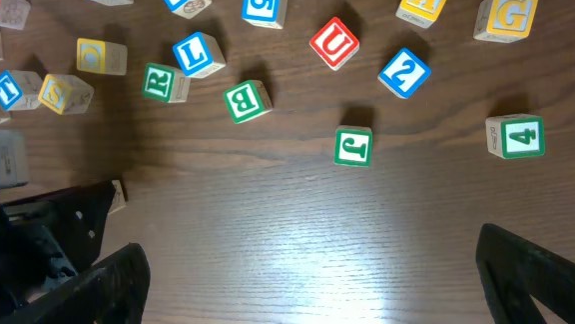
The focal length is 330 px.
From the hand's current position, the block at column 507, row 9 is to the right.
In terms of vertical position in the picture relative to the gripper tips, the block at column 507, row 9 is further up.
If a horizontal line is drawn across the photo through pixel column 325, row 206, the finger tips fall below it.
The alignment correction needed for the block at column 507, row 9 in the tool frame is 5.9 inches to the right and 2.4 inches up.
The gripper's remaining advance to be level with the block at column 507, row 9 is 7.3 inches.
